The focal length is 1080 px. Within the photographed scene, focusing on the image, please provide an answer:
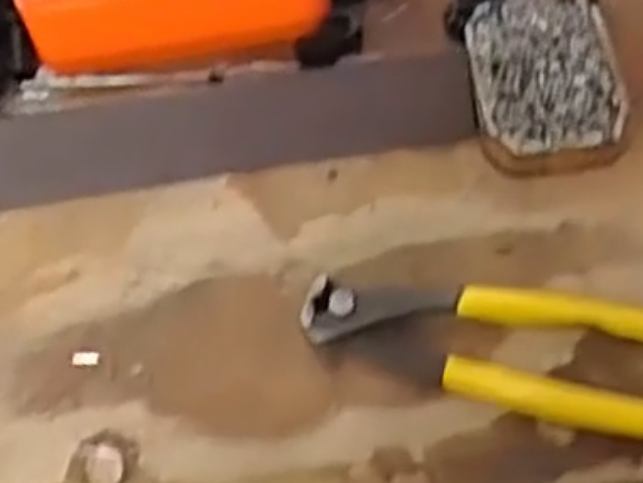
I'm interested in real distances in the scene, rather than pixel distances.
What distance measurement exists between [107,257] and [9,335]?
0.050 m

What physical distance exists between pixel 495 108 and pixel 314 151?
83mm

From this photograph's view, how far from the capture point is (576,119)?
1.469 ft

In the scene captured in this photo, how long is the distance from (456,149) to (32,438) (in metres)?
0.210

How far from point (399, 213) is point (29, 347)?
16.0 centimetres

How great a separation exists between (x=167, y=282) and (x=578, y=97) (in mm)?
188

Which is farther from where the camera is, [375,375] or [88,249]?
[88,249]

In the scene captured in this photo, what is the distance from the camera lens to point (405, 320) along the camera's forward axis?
1.363 ft

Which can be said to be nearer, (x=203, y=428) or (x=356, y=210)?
(x=203, y=428)

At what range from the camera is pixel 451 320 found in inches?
16.27

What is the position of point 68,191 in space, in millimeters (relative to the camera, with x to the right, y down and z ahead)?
(-112, -22, 480)

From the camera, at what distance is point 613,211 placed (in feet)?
1.440

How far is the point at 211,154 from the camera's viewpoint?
48.4cm

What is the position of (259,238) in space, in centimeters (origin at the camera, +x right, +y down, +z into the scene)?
(-2.6, -0.1, 45.3)

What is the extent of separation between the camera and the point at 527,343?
0.409 metres

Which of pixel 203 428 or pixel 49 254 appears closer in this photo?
pixel 203 428

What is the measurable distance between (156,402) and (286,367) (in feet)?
0.169

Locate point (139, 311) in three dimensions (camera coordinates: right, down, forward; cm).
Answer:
(-7.4, 2.8, 44.2)

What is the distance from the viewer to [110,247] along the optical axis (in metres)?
0.461

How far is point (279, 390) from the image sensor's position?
0.417 m

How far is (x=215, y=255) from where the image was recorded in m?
0.451
